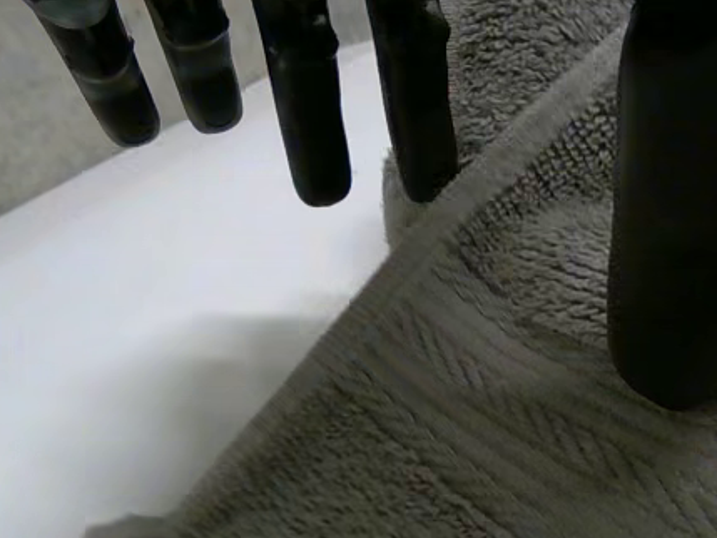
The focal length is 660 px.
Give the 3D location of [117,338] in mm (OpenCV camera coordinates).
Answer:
(-88, 26, 246)

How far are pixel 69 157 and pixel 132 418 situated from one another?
497 mm

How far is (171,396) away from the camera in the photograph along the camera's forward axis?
197mm

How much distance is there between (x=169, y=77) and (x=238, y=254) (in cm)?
48.2

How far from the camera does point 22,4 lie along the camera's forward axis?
23.49 inches

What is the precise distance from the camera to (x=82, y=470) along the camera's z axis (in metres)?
0.177

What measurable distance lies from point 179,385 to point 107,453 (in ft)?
0.097

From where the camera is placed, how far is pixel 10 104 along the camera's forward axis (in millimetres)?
587

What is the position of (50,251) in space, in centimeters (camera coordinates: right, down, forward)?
(-17.8, -1.0, 39.6)

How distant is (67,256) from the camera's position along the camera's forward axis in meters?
0.372

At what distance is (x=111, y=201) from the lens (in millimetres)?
468

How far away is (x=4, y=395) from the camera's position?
0.235 metres

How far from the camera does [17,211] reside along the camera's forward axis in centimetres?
57.1

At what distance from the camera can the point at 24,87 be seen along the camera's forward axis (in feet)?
1.956

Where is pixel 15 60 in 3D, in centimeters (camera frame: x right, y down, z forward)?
(-29.1, -17.6, 59.2)

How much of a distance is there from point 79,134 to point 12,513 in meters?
0.528
